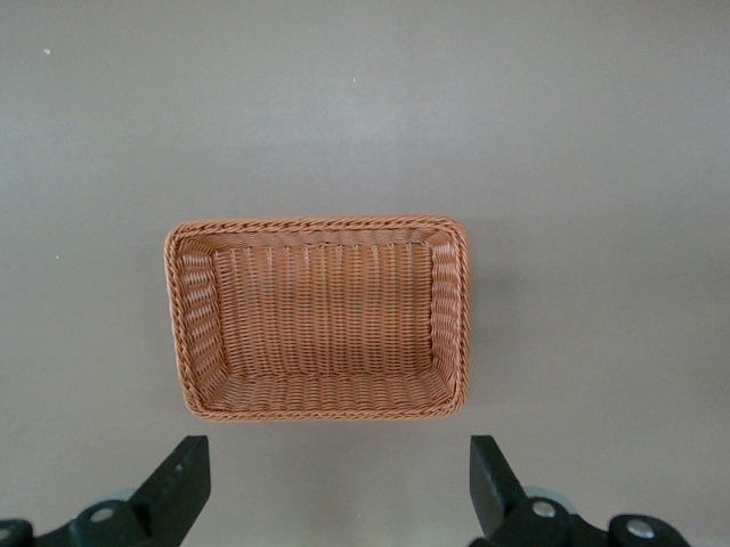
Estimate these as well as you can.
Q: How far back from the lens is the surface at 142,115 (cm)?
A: 52.0 cm.
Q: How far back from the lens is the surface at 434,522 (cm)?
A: 61.8 cm.
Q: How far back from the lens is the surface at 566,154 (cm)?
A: 52.2 cm.
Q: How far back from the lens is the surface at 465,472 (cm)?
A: 60.3 cm.
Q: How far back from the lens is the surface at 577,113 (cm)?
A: 51.3 cm.
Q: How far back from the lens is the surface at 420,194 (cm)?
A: 53.4 cm.
